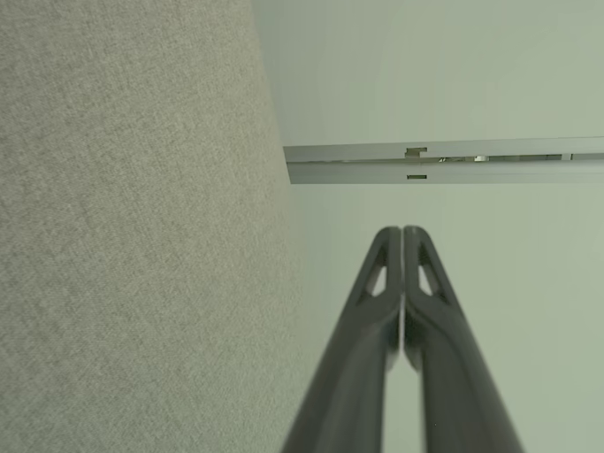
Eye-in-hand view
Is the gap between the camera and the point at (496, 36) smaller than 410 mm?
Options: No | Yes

No

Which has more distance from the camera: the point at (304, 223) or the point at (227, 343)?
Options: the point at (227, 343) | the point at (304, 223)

the point at (304, 223)

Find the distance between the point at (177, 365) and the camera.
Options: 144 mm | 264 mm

264 mm

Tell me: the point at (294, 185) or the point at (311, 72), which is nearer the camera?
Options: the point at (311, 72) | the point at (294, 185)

the point at (311, 72)

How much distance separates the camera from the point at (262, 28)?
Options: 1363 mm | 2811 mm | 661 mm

661 mm

